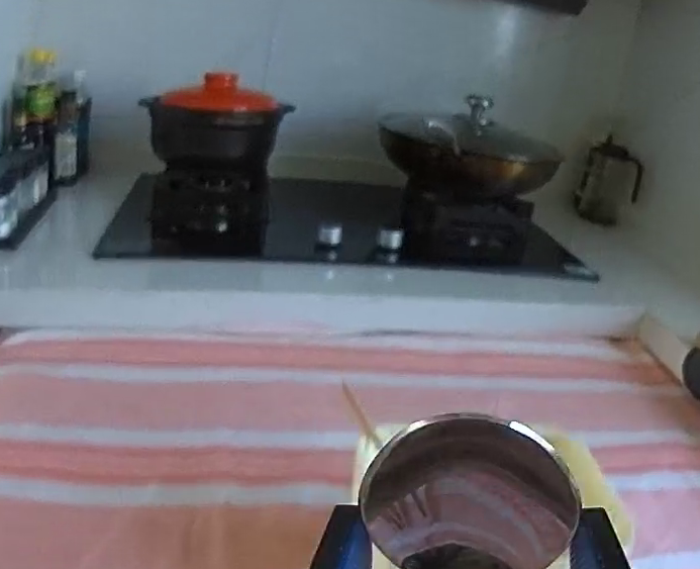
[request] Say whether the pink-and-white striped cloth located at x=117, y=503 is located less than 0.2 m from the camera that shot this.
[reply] no
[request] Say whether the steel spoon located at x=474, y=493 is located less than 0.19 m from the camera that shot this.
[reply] yes
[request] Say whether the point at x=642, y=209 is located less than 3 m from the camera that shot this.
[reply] yes
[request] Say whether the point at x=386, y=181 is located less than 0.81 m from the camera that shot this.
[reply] no
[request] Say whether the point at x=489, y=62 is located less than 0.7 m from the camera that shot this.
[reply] no
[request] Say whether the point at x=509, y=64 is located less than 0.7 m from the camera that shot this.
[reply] no
